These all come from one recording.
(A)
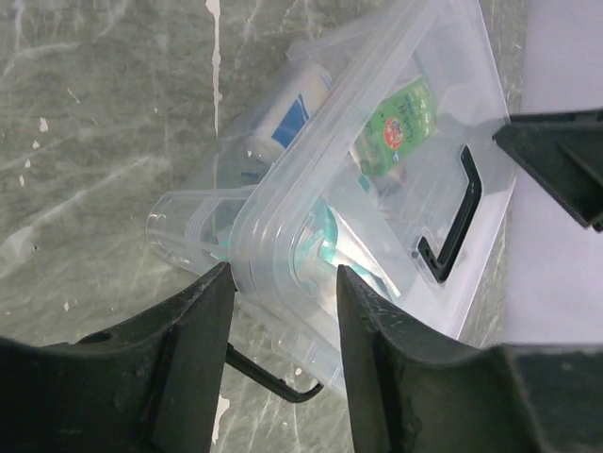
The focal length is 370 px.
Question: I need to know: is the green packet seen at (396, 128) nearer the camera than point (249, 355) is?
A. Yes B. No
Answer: A

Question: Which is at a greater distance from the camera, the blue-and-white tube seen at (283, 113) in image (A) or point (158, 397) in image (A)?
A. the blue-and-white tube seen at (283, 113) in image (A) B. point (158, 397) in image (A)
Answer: A

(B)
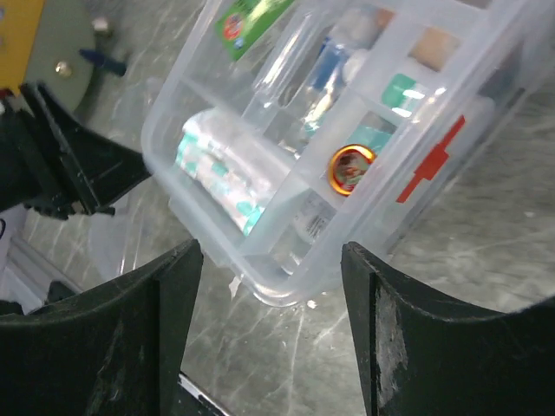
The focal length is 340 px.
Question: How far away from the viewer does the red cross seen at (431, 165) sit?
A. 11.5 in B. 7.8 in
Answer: B

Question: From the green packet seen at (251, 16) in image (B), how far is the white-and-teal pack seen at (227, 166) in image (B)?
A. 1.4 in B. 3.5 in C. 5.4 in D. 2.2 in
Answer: B

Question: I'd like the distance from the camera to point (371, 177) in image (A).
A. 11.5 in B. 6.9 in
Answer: B

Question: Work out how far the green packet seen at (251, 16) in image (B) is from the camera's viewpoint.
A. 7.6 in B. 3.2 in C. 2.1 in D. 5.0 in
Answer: A

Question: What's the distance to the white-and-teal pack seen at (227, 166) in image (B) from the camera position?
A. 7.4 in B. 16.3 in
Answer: A

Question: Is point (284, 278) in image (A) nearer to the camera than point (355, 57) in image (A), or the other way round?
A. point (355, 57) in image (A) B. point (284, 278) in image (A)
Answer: B

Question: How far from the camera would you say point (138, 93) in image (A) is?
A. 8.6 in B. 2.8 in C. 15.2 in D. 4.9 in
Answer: A

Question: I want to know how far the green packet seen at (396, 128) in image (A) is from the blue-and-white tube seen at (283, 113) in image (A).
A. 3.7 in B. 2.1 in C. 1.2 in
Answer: A

